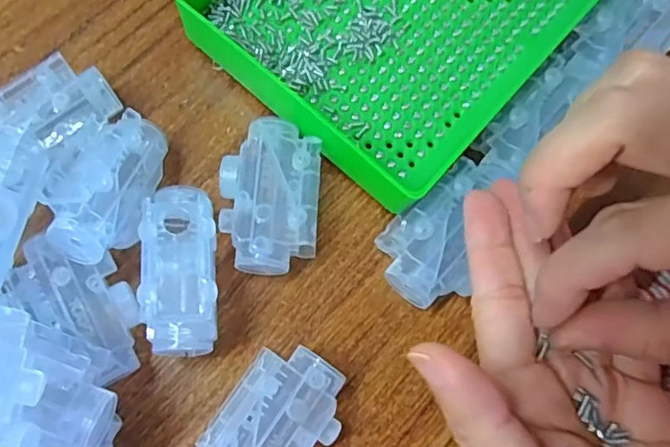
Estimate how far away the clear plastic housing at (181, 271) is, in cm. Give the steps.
Opposite edges: (177, 185), (177, 356)
Physical size ≈ 7.4 cm
Size in pixels = 356 − 185 = 171 px
Focal length ≈ 550 px
Depth = focal length × physical size / size in pixels = 550 × 7.4 / 171 = 23.8 cm
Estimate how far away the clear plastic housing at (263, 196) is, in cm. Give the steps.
Opposite edges: (272, 116), (263, 275)
Physical size ≈ 7.4 cm
Size in pixels = √((272 − 263)² + (275 − 116)²) = 159 px
Depth = focal length × physical size / size in pixels = 550 × 7.4 / 159 = 25.6 cm
